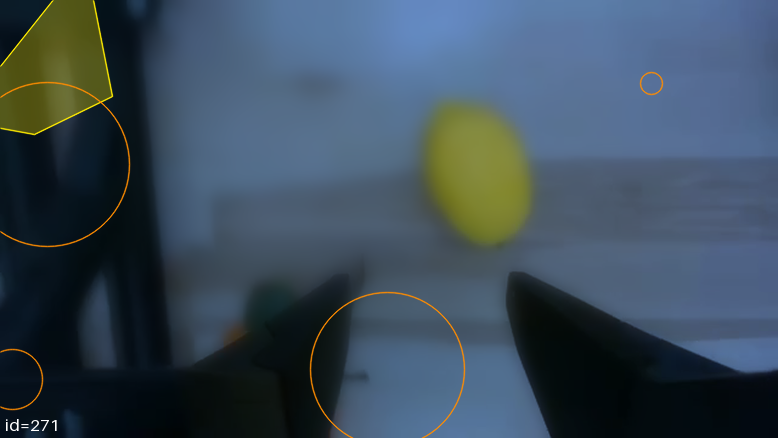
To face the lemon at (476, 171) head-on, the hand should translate 2.7cm to the right and 1.7cm up.
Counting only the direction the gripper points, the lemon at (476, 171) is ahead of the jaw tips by 7.6cm.
